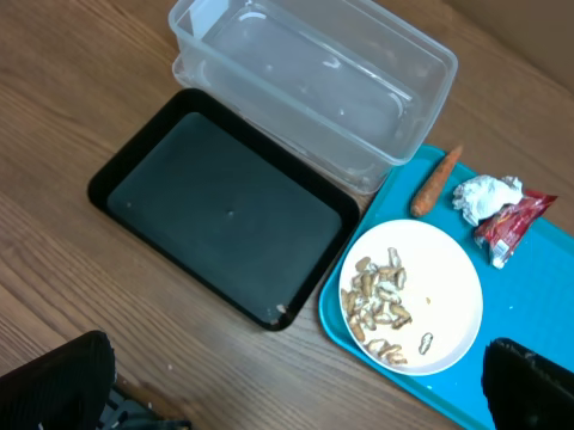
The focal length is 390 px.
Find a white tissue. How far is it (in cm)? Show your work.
Position in the image: (483, 195)
Opposite edges: (459, 209), (517, 178)
Apparent span = sqrt((517 - 459)**2 + (209 - 178)**2) = 66 px
Actual span ~ 8.9 cm
Depth = focal length * actual span / apparent span = 390 * 8.9 / 66 = 52.6 cm
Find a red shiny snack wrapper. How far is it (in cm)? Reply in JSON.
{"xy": [502, 231], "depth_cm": 51.4}
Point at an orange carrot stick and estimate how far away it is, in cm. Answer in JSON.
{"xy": [425, 201], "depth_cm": 50.5}
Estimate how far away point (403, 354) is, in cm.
46.1
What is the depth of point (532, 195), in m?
0.531
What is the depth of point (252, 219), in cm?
47.8
